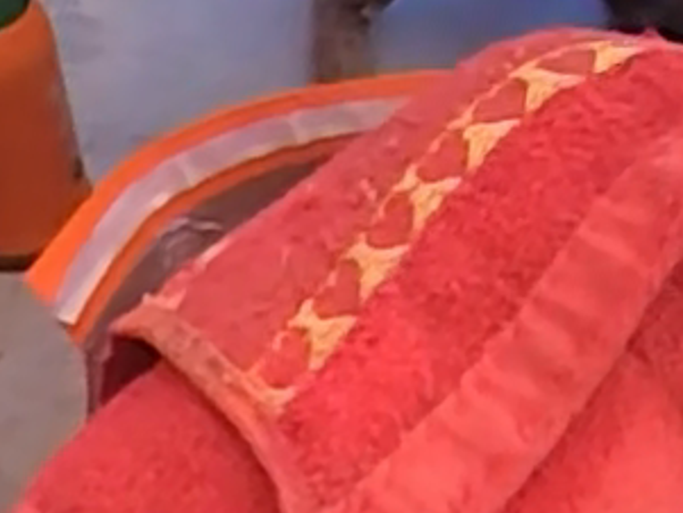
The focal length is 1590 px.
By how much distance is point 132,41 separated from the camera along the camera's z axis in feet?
3.533

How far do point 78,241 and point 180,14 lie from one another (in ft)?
1.893

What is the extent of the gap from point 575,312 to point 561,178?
0.092ft

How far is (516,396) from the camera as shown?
0.956ft

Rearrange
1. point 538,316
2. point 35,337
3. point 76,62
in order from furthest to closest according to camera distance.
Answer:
point 76,62 > point 35,337 > point 538,316

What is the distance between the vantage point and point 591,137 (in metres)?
0.303

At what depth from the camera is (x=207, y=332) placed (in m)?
0.324

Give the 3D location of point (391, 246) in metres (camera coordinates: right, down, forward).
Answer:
(0.010, -0.002, 0.310)

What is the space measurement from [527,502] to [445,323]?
36mm

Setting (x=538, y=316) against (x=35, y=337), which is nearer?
(x=538, y=316)

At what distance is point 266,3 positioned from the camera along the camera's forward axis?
105.1cm

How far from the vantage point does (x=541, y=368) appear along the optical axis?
289mm

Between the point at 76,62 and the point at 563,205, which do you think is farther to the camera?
the point at 76,62

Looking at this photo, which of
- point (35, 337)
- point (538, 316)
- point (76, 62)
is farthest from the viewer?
point (76, 62)

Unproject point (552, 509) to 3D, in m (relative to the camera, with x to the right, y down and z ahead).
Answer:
(0.039, 0.047, 0.294)

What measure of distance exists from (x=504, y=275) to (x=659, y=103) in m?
0.046

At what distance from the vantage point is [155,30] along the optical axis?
1069mm

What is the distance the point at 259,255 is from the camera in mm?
330

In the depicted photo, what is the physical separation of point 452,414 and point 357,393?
0.018 m

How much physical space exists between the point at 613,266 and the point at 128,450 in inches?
4.25

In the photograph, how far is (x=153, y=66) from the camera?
1074 mm

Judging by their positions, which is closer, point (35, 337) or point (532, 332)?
point (532, 332)

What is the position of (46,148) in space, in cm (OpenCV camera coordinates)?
(-16.4, -6.0, 89.3)
